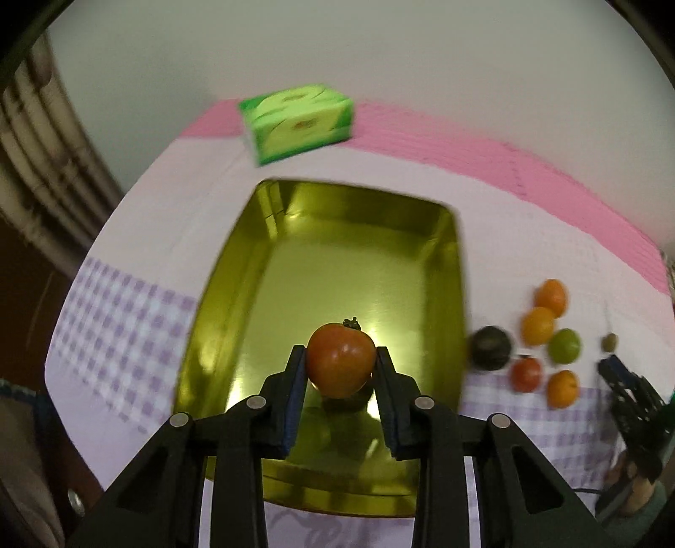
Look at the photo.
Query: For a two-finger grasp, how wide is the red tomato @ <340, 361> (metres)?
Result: About 0.029 metres across.
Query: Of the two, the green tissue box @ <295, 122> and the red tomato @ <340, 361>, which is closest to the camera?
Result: It looks like the red tomato is nearer.
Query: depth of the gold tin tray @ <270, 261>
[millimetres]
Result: Roughly 225 millimetres.
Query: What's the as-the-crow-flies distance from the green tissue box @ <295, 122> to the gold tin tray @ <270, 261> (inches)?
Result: About 6.8 inches.
